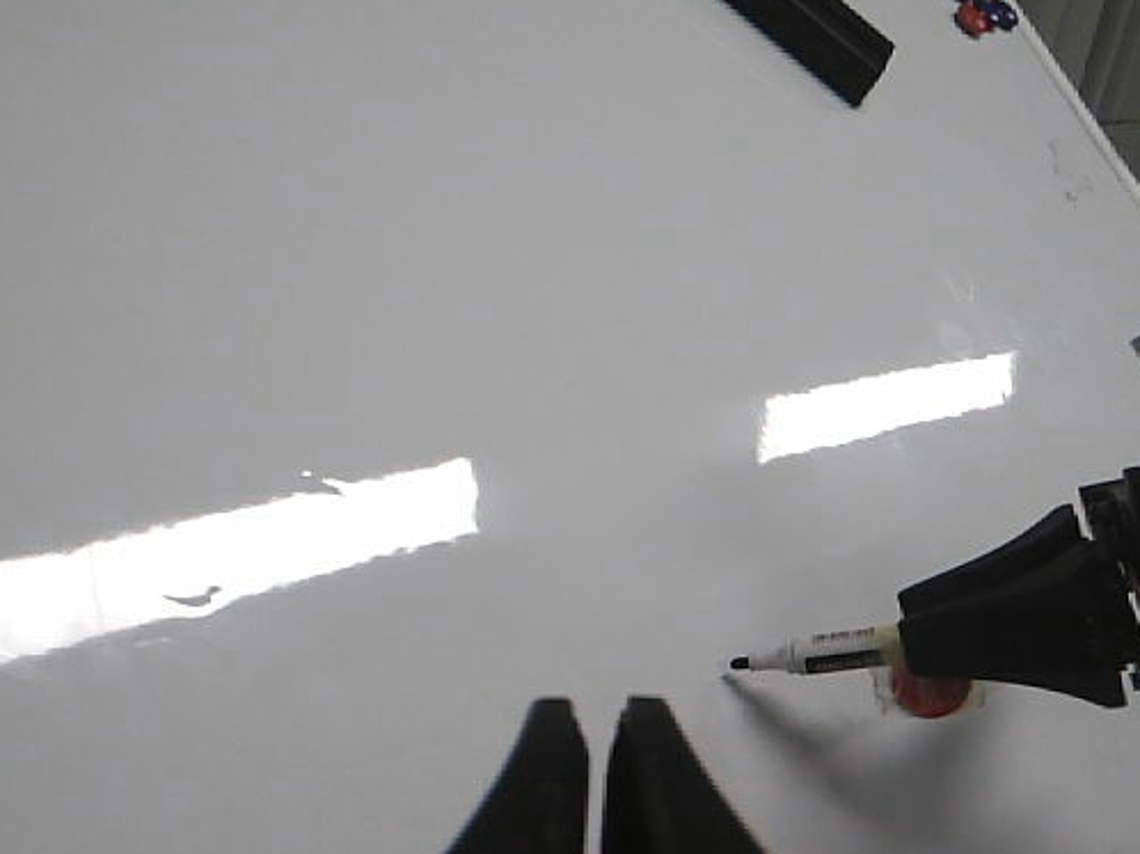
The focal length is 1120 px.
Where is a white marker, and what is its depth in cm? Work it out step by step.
Pixel: (873, 646)
Edges: (731, 664), (899, 643)
Size in pixels = √((899 − 731)² + (664 − 643)²) = 169 px
Real size ≈ 6.8 cm
Depth = focal length × real size / size in pixels = 1120 × 6.8 / 169 = 45.1 cm
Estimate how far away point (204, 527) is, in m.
0.368
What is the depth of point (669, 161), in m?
0.598
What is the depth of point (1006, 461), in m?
0.612
